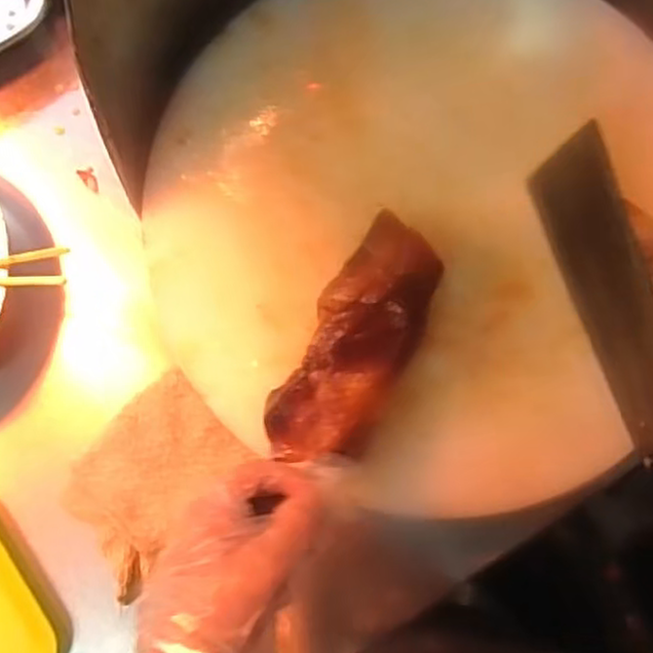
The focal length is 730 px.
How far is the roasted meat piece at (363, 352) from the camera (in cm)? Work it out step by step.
Edges: (416, 230), (296, 462)
Real span ≈ 17.0 cm
Span in the image = √((416 − 296)² + (462 − 230)²) = 261 px
Distance from the camera = focal length × real span ÷ span in the image = 730 × 17.0 ÷ 261 = 47.5 cm
